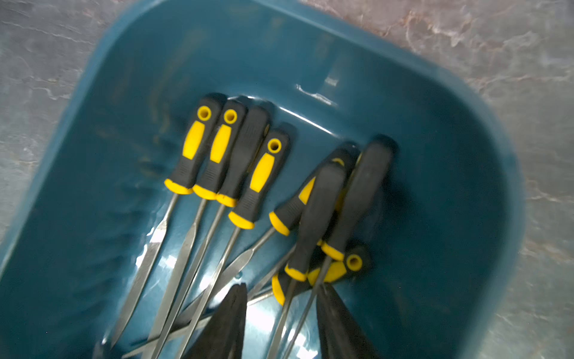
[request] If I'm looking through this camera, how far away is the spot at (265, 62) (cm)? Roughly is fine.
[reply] Approximately 10 centimetres.
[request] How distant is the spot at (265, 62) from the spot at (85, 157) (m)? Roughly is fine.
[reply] Somewhere around 0.09 metres.
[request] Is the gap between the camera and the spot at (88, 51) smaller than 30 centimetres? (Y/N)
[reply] Y
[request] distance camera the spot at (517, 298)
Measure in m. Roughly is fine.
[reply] It's roughly 0.12 metres from the lens.
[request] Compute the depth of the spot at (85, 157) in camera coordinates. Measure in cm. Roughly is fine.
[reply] 9 centimetres from the camera.
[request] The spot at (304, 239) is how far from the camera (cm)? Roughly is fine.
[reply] Estimated at 11 centimetres.
